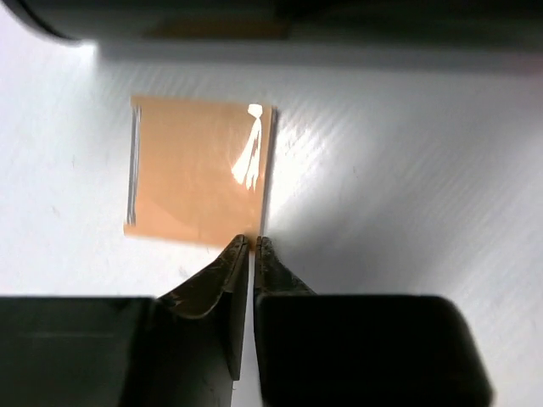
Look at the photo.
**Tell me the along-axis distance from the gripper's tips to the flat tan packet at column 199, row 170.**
roughly 3.3 cm

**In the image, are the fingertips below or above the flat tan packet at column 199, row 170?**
below

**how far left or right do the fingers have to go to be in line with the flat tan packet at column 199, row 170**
left: 2.6 cm

